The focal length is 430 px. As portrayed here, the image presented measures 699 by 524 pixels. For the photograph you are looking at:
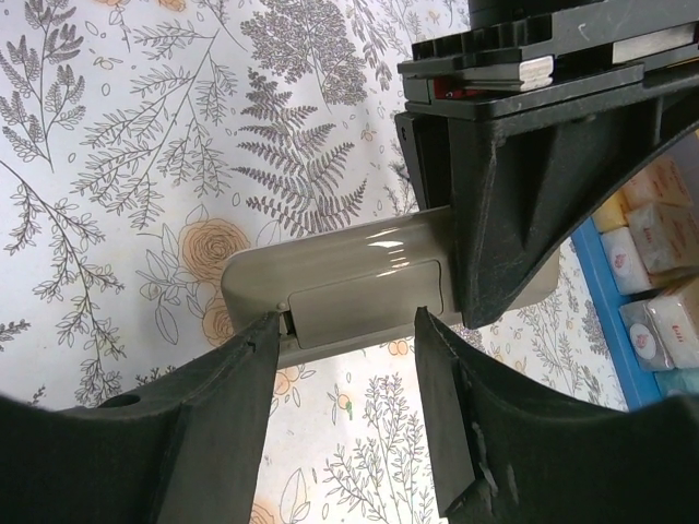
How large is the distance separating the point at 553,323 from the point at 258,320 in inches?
13.11

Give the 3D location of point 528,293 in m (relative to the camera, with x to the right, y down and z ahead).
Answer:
(0.071, 0.010, 0.170)

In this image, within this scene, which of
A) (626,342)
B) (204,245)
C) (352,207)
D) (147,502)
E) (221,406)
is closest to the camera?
(147,502)

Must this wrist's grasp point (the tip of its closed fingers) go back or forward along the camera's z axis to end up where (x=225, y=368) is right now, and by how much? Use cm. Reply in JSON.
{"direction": "back", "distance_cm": 5.6}

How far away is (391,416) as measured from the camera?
26.5cm

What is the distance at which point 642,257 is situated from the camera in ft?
1.413

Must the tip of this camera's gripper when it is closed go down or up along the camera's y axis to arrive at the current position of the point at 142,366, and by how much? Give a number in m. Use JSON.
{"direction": "down", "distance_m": 0.027}

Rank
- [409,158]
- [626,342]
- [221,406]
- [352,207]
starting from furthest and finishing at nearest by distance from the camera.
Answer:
[626,342] → [352,207] → [409,158] → [221,406]

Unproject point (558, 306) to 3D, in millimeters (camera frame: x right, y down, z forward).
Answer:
(197, 37, 402)

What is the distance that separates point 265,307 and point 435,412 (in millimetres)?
66

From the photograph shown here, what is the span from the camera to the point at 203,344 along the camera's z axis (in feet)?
0.715

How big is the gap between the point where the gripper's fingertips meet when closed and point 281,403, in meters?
0.104

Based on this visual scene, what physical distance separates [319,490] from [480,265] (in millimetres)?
156

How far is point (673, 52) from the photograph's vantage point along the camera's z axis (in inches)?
4.82

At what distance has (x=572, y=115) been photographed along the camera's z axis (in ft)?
0.372

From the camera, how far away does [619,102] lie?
11.5 cm

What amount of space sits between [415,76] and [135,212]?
15.6 cm

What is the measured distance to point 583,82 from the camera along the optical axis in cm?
11.0

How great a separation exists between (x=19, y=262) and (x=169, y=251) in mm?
64

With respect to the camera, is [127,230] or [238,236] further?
[238,236]

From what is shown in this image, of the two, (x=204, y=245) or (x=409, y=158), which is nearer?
(x=409, y=158)

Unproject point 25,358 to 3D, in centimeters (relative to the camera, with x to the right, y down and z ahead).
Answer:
(-13.6, 3.8, 17.7)

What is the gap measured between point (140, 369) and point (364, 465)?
5.24 inches

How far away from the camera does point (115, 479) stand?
53 millimetres

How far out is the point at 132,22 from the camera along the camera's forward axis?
9.94 inches

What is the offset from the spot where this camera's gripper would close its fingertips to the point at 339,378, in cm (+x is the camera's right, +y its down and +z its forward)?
(-0.5, 4.7, 10.4)

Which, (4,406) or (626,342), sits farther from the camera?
(626,342)
